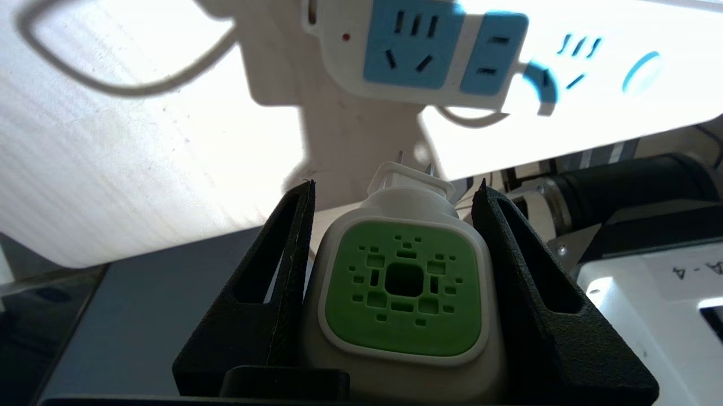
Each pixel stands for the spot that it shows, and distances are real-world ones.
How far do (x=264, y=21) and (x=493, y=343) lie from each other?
178 millimetres

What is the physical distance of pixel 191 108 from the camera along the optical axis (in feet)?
0.69

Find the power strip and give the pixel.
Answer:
(429,56)

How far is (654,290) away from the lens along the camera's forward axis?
33.7 centimetres

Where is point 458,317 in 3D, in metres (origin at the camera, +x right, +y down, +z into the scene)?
(0.020, 0.023, 0.076)

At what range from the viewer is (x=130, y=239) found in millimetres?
283

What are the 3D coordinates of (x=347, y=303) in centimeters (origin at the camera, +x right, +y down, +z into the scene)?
(-0.3, 2.0, 7.8)

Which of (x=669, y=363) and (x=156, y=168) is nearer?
(x=156, y=168)

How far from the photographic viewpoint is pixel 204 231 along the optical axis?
28.2 centimetres

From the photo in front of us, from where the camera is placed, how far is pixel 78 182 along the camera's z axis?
24.1 cm

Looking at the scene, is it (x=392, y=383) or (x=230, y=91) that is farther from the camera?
(x=230, y=91)

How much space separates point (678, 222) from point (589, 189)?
9.2 centimetres

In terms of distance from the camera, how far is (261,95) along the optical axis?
207mm

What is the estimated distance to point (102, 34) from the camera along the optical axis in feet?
0.59

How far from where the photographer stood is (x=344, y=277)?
8.1 centimetres

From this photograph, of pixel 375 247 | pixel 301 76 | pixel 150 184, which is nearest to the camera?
pixel 375 247

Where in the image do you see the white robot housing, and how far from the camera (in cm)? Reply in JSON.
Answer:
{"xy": [666, 293], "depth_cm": 33.3}

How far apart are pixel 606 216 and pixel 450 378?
431mm

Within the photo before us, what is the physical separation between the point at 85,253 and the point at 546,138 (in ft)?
1.17
